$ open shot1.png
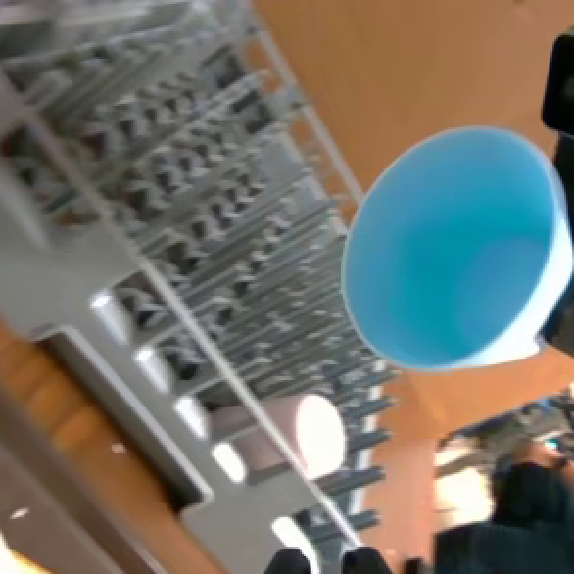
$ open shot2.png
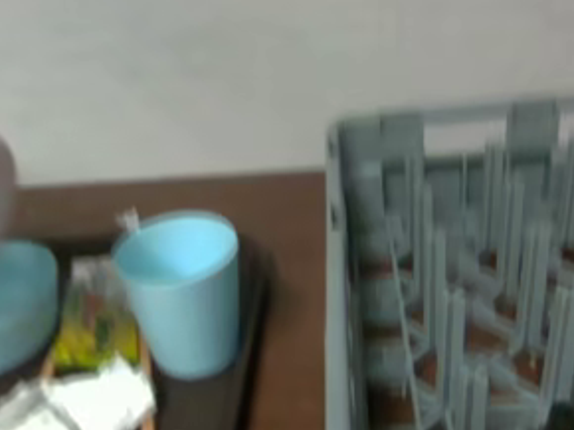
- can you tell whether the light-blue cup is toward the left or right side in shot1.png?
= right
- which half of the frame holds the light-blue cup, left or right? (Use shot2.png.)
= left
